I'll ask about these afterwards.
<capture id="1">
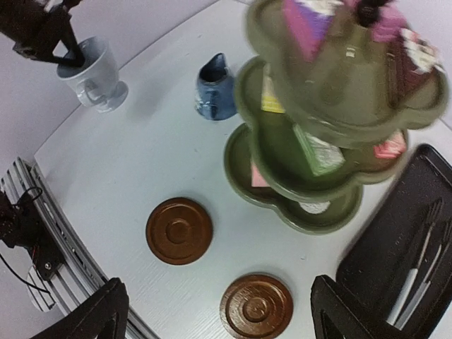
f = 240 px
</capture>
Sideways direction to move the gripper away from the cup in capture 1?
right
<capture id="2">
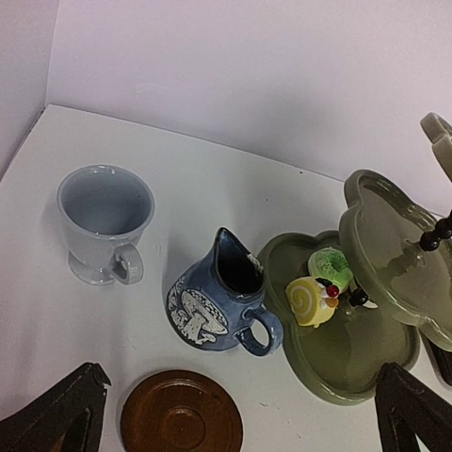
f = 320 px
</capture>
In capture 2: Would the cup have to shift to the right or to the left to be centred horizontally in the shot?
right
